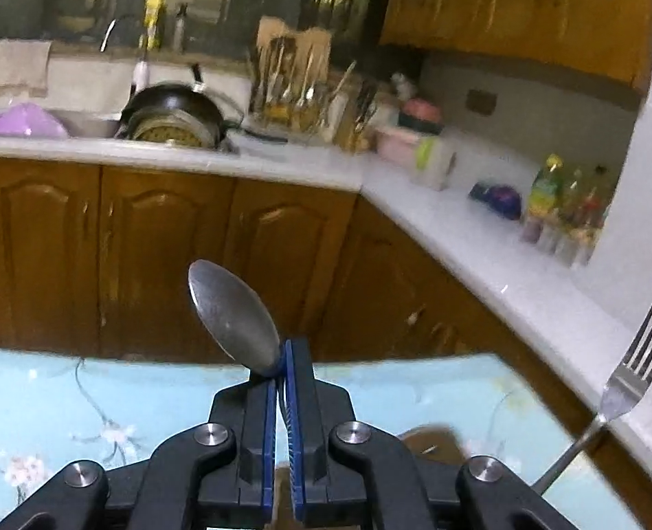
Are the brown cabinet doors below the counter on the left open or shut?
The cabinet doors are shut.
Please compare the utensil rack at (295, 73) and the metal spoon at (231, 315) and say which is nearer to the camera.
metal spoon
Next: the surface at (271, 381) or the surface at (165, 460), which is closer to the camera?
surface at (165, 460)
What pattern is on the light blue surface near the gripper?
It has a pattern of pale flowers on thin stems.
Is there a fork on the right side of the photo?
Yes, there is.
